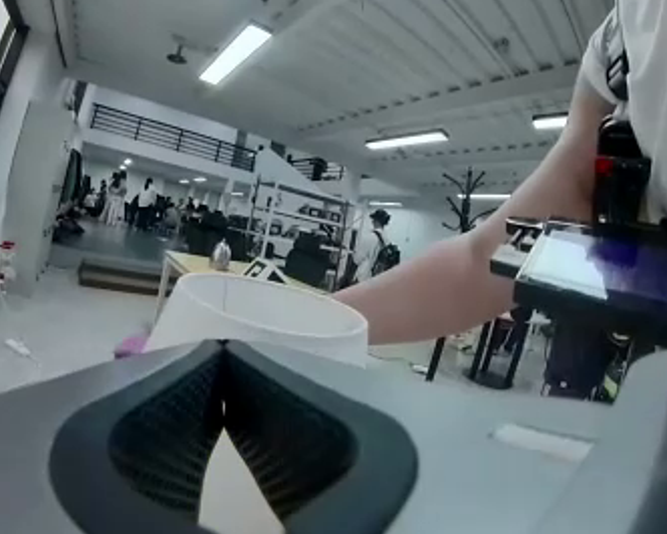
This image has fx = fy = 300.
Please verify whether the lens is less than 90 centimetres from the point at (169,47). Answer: No
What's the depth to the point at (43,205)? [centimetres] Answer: About 179 centimetres
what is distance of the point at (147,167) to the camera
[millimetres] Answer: About 3911 millimetres
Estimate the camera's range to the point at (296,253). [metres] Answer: About 2.67 metres
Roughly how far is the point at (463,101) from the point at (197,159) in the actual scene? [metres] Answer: About 3.67 metres
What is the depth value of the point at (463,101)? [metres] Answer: About 2.94 metres
